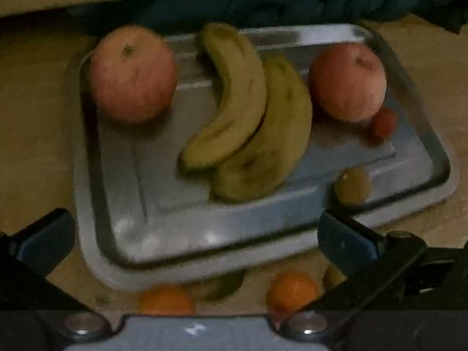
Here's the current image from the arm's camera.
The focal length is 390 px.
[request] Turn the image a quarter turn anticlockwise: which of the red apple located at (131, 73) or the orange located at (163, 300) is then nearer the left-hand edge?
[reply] the red apple
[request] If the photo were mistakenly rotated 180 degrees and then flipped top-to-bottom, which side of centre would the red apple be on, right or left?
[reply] right
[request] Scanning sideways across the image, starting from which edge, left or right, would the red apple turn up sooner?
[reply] left
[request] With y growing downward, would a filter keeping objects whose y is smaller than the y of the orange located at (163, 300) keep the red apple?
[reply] yes
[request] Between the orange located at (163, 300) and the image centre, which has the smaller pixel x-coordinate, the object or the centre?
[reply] the object
